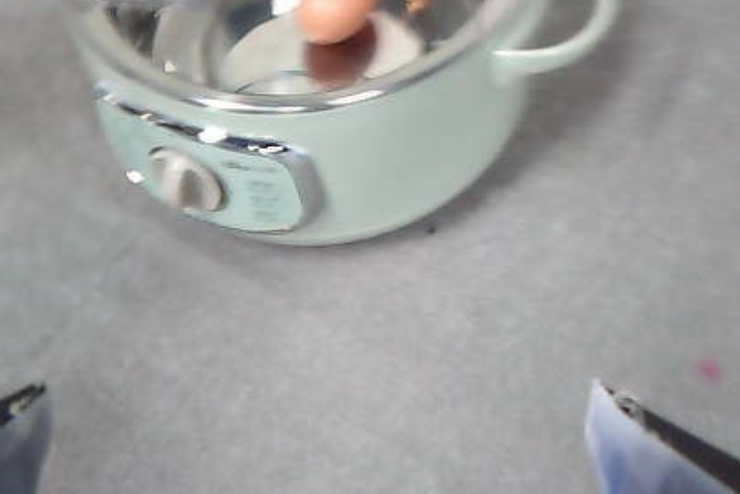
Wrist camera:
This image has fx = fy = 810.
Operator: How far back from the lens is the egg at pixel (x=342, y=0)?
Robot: Around 47.0cm
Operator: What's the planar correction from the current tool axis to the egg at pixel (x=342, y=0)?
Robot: 0.5cm to the right, 3.6cm up
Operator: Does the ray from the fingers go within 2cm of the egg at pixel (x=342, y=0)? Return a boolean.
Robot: False
